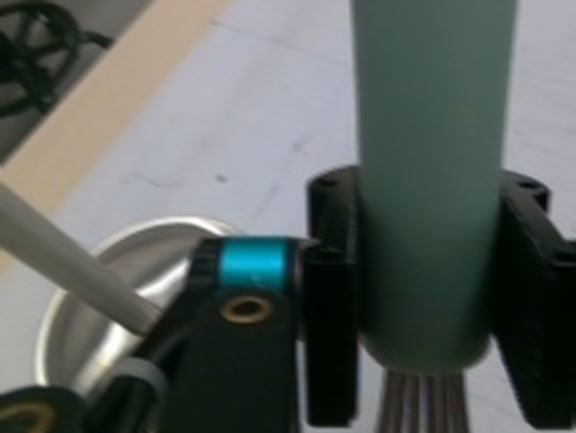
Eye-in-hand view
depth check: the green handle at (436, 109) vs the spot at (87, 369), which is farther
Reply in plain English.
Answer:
It's the spot at (87, 369).
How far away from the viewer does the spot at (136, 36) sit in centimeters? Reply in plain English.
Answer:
I'd say 48.8 cm.
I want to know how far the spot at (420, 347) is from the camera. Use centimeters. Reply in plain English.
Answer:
Around 9.3 cm.
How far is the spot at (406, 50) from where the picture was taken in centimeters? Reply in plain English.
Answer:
About 7.6 cm.
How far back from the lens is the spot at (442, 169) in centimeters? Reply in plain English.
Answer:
About 8.4 cm from the camera.
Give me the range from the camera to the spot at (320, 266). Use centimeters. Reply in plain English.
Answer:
Roughly 7.8 cm from the viewpoint.
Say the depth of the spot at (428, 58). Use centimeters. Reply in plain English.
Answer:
It's about 7.6 cm away.
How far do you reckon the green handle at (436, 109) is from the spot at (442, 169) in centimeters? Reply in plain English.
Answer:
Around 0.9 cm.
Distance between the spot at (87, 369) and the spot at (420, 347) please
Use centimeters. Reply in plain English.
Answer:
It comes to 29.5 cm.
